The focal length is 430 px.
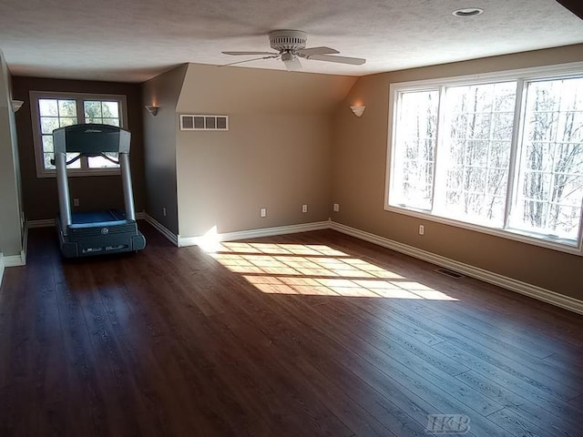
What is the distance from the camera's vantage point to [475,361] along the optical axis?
10.4 ft

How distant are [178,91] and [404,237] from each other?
3564 mm

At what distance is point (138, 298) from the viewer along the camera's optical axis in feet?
14.1

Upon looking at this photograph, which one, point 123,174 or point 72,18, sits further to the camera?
point 123,174

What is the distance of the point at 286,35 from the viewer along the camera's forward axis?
11.1 ft

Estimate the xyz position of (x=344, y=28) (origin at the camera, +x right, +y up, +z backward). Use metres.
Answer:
(0.41, 1.47, -3.33)

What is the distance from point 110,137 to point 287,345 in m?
3.80

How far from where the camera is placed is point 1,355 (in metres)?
3.16

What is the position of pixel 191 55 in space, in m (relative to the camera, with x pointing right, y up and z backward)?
(-1.06, 1.74, -4.58)

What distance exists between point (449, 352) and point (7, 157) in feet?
16.4

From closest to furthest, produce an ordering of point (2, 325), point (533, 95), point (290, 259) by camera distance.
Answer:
point (2, 325) → point (533, 95) → point (290, 259)

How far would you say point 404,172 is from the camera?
6004 mm

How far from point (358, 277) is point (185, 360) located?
7.94 ft

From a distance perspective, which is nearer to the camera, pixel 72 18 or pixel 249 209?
pixel 72 18

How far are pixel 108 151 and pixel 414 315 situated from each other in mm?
4321

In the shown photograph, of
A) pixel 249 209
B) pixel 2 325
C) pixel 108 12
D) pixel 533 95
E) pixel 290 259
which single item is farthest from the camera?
pixel 249 209

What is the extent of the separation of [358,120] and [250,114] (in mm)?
1626

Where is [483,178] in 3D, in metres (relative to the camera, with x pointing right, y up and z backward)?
(2.20, 0.45, -4.93)

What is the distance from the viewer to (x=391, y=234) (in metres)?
6.14

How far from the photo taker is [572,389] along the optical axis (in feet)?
9.30

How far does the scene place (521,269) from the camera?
4.49 meters

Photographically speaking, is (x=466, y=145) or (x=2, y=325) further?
(x=466, y=145)

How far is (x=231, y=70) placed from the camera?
5.44 meters
